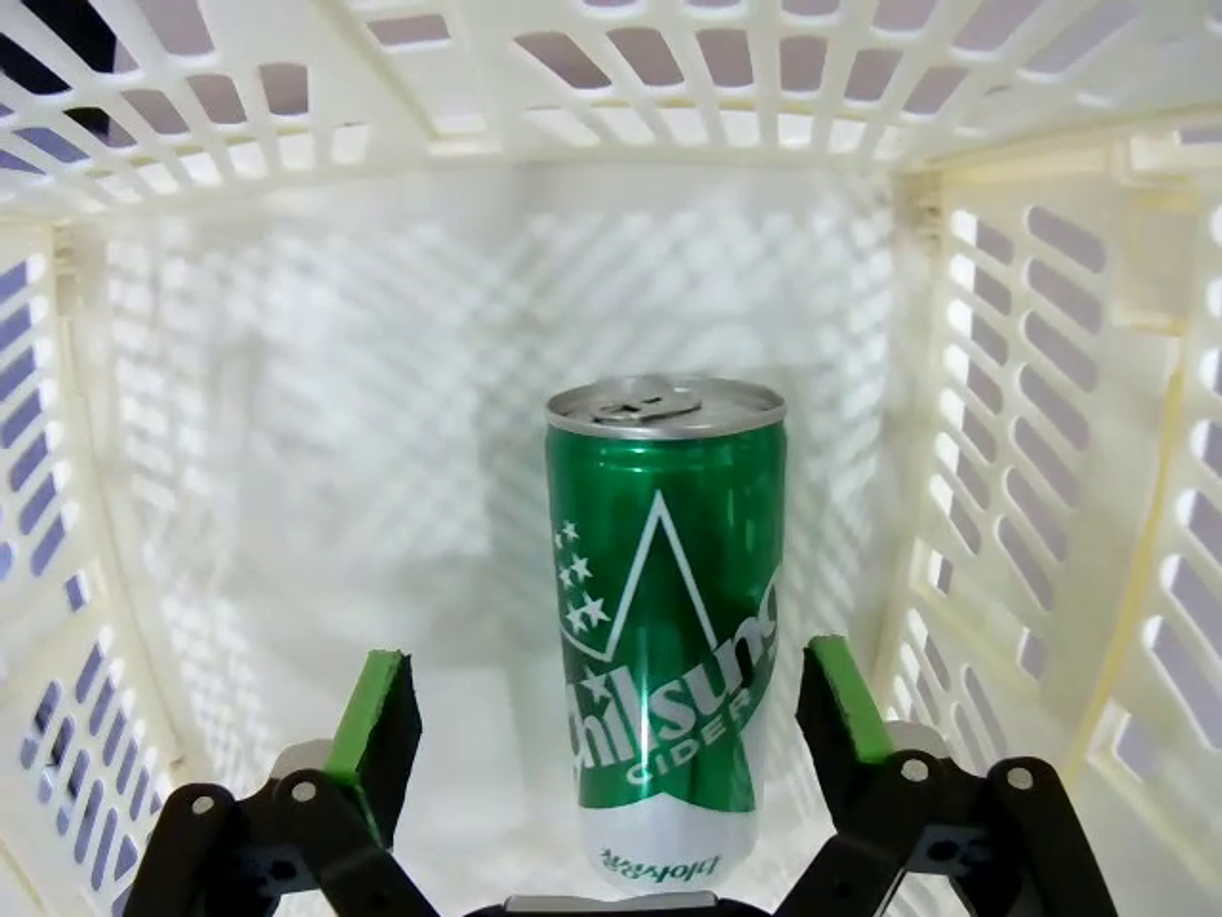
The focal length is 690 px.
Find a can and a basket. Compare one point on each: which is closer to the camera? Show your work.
Can: at (663, 463), depth ≈ 12.5 cm
Basket: at (319, 237), depth ≈ 15.5 cm
Comparison: 12.5 < 15.5
Closer: can
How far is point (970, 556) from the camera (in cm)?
16.6
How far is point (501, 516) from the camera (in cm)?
18.1
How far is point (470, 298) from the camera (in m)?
0.164
